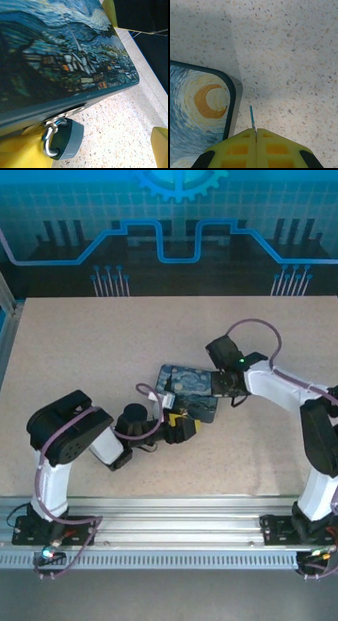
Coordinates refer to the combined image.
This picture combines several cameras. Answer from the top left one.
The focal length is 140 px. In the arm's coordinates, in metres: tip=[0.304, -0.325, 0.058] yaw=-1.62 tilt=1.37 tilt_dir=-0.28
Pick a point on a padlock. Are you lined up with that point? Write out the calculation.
Padlock: pixel (66, 138)
Going straight down, the gripper lands at: (63, 150)
Error right in the image: about -0.020 m, ignoring height (the point only appears right of the landing spot because of the viewpoint)
Error up in the image: about -0.006 m, ignoring height (the point only appears above the landing spot because of the viewpoint)
Image right, in the arm's axes = (cos(yaw), sin(yaw)) = (cos(-1.62), sin(-1.62)) = (-0.049, -0.999)
Image up, in the arm's axes = (-sin(yaw), cos(yaw)) = (0.999, -0.049)
Move = error right * image right + error up * image up = -0.020 * (-0.049, -0.999) + (-0.006) * (0.999, -0.049) = (-0.005, 0.020) m
Target = tip + move = (0.304, -0.325) + (-0.005, 0.020) = (0.299, -0.305) m
Length of the move = sqrt((-0.005)^2 + 0.020^2) = 0.021 m
Lined up (within 0.02 m)? 0.021 >= 0.02, so no
